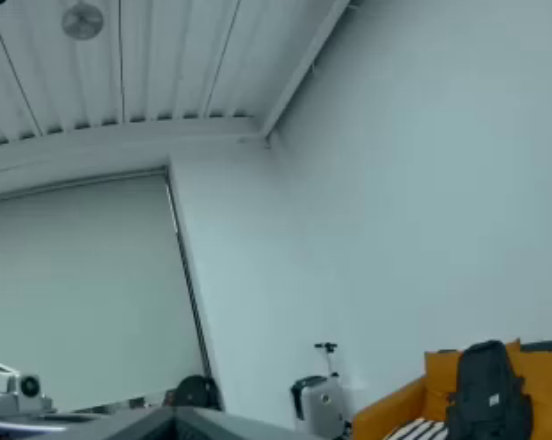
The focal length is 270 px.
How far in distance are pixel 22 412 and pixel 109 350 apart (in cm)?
186.6

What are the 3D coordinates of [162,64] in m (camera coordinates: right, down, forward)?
(-0.711, -1.143, 1.737)

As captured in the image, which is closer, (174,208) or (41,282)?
(41,282)

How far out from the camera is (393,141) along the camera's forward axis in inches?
67.73

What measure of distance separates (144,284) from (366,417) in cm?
166.9

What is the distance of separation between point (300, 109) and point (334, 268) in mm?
1321

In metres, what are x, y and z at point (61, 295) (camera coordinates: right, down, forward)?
(-1.540, 0.512, 1.478)

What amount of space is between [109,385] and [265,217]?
5.925 ft

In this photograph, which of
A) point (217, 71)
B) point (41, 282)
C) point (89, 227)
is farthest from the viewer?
point (217, 71)

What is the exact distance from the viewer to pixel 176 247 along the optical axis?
6.713 ft

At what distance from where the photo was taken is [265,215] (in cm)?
229.3

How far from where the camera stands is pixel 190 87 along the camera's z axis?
2038mm

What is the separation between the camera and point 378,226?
6.003ft

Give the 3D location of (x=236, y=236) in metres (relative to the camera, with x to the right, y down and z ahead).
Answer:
(-0.294, 0.126, 2.097)

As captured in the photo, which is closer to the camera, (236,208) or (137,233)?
(137,233)

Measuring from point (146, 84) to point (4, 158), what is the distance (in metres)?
1.287

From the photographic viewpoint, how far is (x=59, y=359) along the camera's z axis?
4.228 ft

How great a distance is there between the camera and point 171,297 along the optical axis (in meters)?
1.868

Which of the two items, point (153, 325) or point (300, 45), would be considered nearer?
point (153, 325)

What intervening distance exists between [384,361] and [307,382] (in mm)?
537

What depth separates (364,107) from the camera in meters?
1.860

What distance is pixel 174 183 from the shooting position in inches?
82.14

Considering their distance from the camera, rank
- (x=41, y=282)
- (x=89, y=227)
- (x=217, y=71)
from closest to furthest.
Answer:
1. (x=41, y=282)
2. (x=89, y=227)
3. (x=217, y=71)
